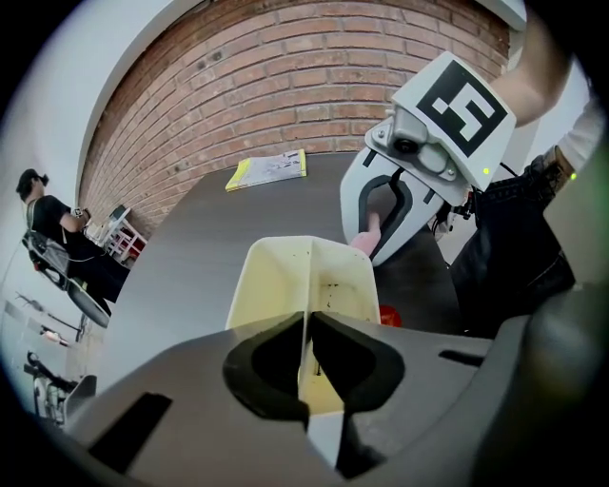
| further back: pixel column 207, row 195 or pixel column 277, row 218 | pixel column 207, row 195 |
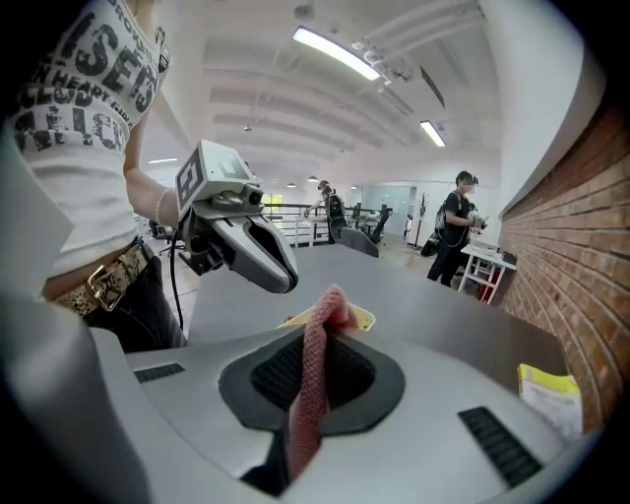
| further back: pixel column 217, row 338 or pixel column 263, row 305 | pixel column 263, row 305 |
